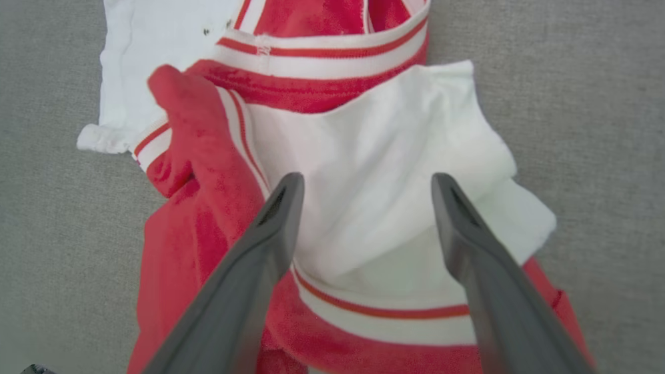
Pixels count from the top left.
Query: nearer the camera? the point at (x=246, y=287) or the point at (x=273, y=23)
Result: the point at (x=246, y=287)
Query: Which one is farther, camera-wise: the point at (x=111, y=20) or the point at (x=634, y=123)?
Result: the point at (x=111, y=20)
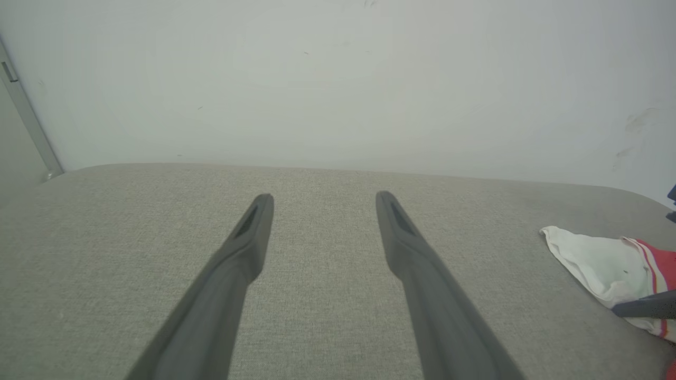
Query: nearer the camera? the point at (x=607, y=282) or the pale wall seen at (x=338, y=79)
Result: the point at (x=607, y=282)
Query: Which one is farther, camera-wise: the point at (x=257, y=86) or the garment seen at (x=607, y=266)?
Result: the point at (x=257, y=86)
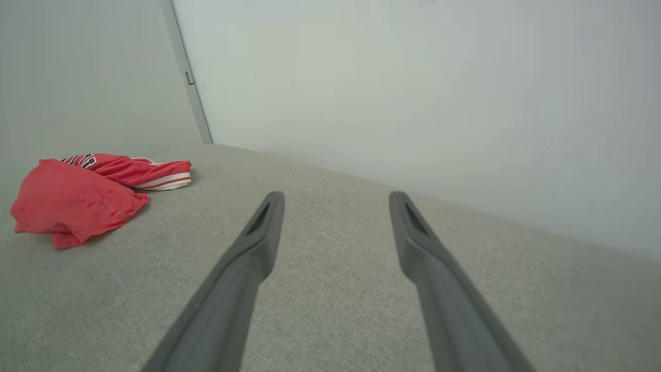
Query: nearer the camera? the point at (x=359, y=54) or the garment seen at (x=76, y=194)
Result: the garment seen at (x=76, y=194)
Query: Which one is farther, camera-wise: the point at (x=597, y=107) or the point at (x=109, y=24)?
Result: the point at (x=109, y=24)
